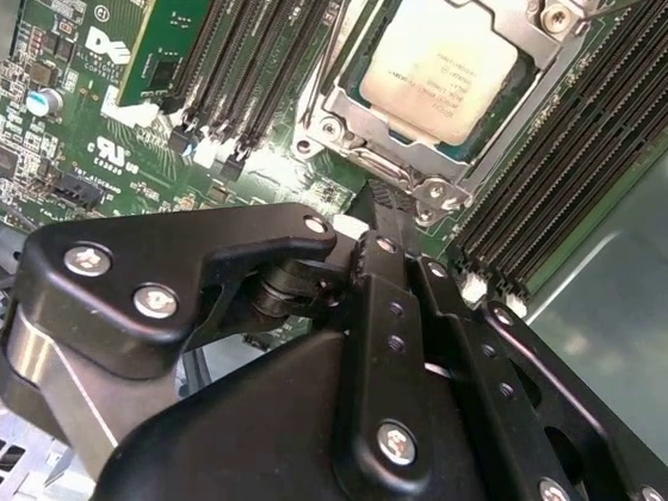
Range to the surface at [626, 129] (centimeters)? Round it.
The distance between the lens and the surface at [626, 129] is 17 centimeters.

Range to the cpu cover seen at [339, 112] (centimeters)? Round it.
The distance between the lens and the cpu cover seen at [339, 112] is 17 centimeters.

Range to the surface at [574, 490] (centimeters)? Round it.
The distance between the lens and the surface at [574, 490] is 7 centimeters.

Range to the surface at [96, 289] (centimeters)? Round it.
The distance between the lens and the surface at [96, 289] is 7 centimeters.

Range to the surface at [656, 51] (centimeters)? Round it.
The distance between the lens and the surface at [656, 51] is 16 centimeters.

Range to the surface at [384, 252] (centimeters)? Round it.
The distance between the lens and the surface at [384, 252] is 13 centimeters.

